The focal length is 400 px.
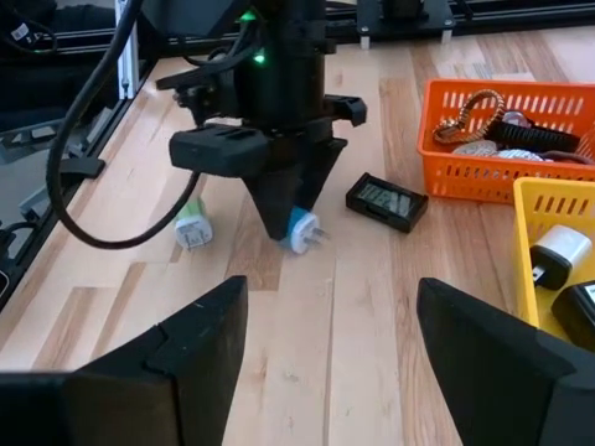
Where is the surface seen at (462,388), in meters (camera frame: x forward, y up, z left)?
(0.083, -0.034, -0.034)

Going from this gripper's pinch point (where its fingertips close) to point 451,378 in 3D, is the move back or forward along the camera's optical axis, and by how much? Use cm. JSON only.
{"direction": "back", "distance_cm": 2.2}

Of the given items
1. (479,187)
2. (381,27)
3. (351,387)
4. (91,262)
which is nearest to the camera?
(351,387)

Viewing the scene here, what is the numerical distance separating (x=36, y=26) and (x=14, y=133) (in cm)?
77.5

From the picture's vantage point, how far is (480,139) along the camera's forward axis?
371 mm

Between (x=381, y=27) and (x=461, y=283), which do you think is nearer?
(x=461, y=283)

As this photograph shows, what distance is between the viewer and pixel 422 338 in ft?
0.898

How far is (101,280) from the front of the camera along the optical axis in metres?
0.339

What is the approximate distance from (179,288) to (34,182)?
1.790 metres

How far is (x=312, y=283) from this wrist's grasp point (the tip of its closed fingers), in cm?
20.6

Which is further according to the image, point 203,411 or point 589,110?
point 589,110

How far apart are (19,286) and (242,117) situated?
24.7cm

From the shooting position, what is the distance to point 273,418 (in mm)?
251

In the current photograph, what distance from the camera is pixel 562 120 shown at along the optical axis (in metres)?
0.359

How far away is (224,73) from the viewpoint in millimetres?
285

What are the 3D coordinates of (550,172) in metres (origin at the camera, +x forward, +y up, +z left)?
(0.289, 0.036, -0.183)

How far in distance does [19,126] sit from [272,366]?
136.0 cm

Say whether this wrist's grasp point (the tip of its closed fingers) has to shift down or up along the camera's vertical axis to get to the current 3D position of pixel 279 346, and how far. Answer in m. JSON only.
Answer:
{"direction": "down", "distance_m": 0.068}

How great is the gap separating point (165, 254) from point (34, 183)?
68.76 inches

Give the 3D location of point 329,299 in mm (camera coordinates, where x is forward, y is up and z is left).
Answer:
(303, -57, -24)

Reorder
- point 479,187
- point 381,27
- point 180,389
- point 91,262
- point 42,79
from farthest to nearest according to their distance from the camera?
point 42,79 → point 381,27 → point 91,262 → point 479,187 → point 180,389

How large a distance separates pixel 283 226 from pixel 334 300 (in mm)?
68

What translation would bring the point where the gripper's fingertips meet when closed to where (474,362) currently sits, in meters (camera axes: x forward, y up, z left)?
(-0.031, -0.008, -0.024)

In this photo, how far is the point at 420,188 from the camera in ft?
1.203

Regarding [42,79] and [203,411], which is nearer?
[203,411]

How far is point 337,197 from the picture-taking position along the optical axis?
371mm

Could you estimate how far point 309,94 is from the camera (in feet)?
0.886
